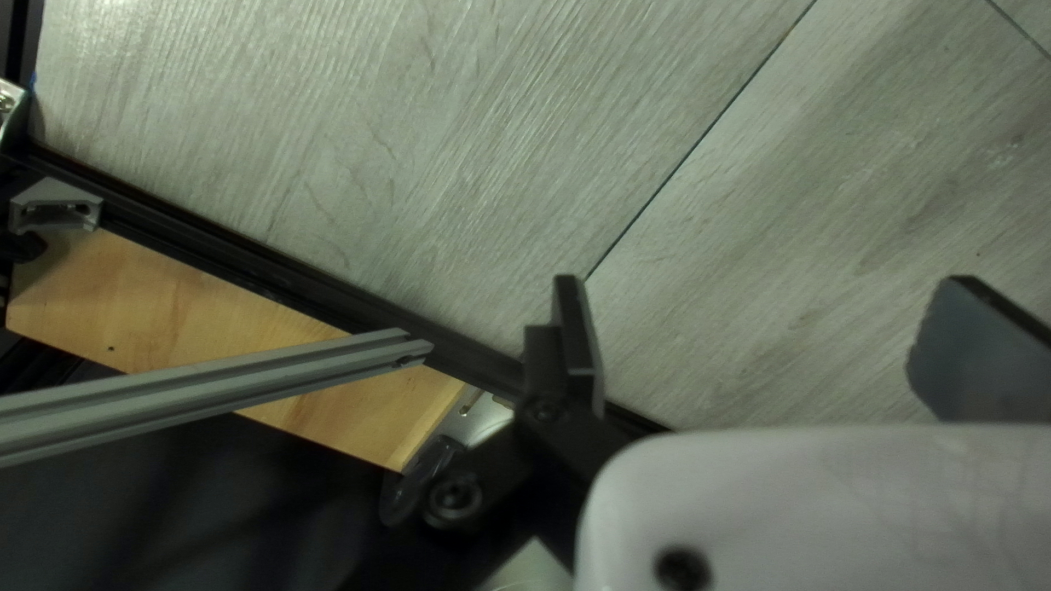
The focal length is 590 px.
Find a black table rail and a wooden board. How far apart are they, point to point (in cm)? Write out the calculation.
Black table rail: pixel (273, 288), depth ≈ 34.7 cm
Wooden board: pixel (186, 296), depth ≈ 37.5 cm
Offset in the image plane ≈ 6.7 cm
Depth offset = 37.5 - 34.7 = 2.8 cm
Distance = sqrt(offset in the image plane^2 + depth offset^2) = sqrt(6.7^2 + 2.8^2) = 7.3 cm
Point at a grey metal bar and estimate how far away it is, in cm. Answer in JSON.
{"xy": [207, 383], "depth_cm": 26.9}
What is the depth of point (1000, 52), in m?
0.287
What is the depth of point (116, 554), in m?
0.598
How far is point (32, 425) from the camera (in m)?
0.218
